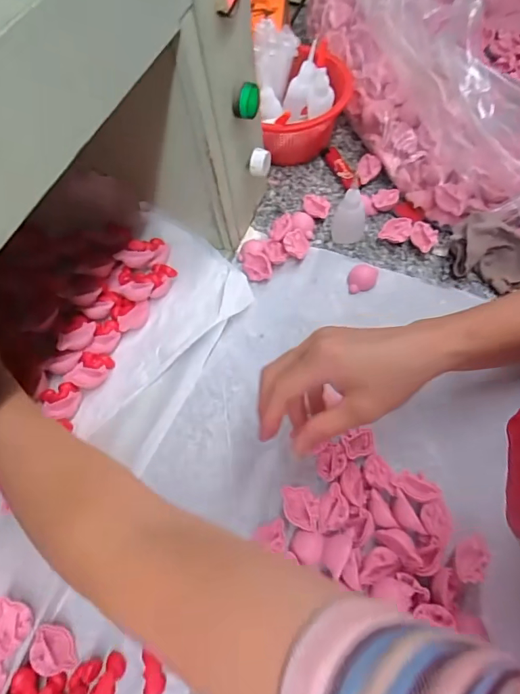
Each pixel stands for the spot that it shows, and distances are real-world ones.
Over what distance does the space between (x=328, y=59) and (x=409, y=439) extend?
446 mm

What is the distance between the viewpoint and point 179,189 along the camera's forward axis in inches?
16.42

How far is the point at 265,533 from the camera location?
1.132 feet

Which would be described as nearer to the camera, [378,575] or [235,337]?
[378,575]

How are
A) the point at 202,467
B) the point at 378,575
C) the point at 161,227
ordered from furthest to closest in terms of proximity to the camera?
the point at 161,227
the point at 202,467
the point at 378,575

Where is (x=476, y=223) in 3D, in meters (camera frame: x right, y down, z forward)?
(0.215, -0.122, 0.434)

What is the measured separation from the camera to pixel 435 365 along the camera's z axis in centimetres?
28.5

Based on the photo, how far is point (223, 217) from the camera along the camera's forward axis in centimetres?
42.5

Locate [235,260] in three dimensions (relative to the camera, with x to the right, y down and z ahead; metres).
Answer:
(-0.027, -0.095, 0.482)

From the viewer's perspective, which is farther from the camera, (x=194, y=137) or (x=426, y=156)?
(x=426, y=156)

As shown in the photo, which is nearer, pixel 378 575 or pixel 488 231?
pixel 378 575

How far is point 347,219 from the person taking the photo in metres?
0.458

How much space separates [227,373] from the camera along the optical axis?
42.4cm

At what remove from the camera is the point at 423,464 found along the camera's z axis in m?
0.374

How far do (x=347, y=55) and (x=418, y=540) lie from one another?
0.540 meters

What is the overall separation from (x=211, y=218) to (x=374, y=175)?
216 mm

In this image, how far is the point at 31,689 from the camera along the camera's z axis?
11.98 inches

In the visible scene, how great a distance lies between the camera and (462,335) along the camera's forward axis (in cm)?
29.3

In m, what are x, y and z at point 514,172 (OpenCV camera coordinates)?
(0.251, -0.172, 0.431)

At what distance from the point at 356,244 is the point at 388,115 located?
6.03 inches

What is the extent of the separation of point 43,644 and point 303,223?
443 millimetres

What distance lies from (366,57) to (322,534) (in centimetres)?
54.4

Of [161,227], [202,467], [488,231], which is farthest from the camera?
[161,227]
